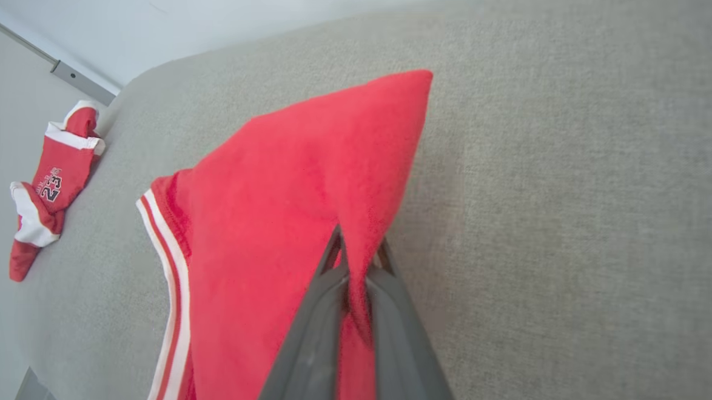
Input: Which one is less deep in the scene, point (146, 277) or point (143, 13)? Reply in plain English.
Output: Of point (146, 277) and point (143, 13), the camera is closer to point (146, 277).
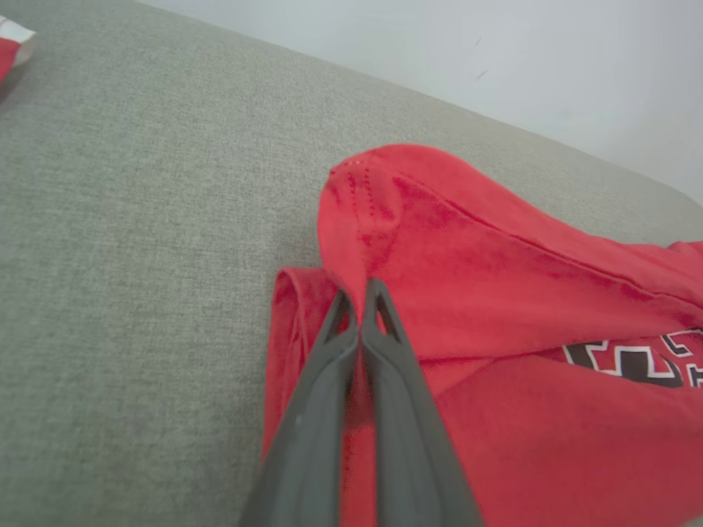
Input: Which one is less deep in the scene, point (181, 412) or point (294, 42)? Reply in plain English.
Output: Of point (181, 412) and point (294, 42), the camera is closer to point (181, 412).
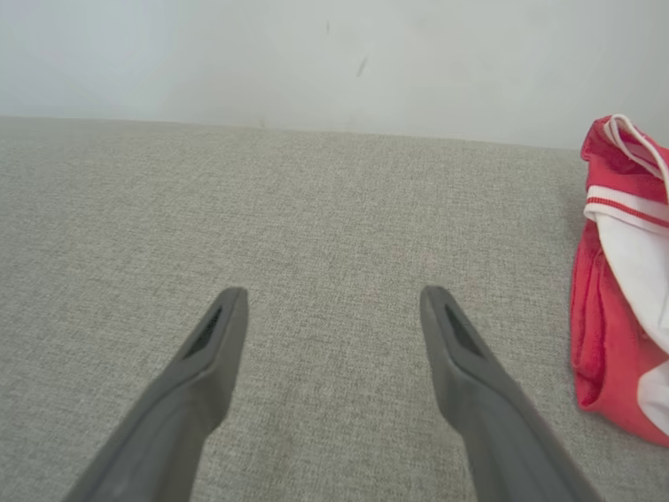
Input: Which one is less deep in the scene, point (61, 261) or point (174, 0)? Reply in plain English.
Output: Of point (61, 261) and point (174, 0), the camera is closer to point (61, 261).
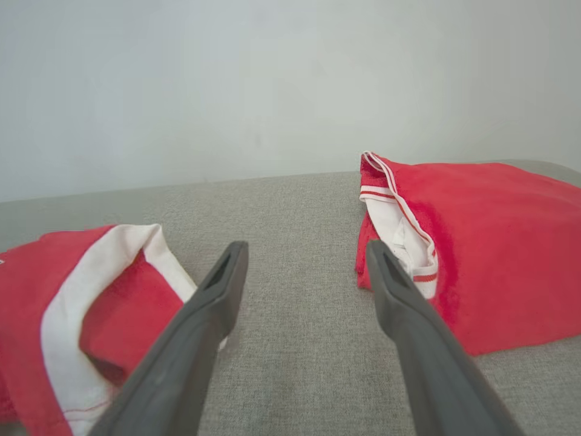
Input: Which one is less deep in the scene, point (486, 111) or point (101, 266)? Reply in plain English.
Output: Of point (486, 111) and point (101, 266), the camera is closer to point (101, 266).
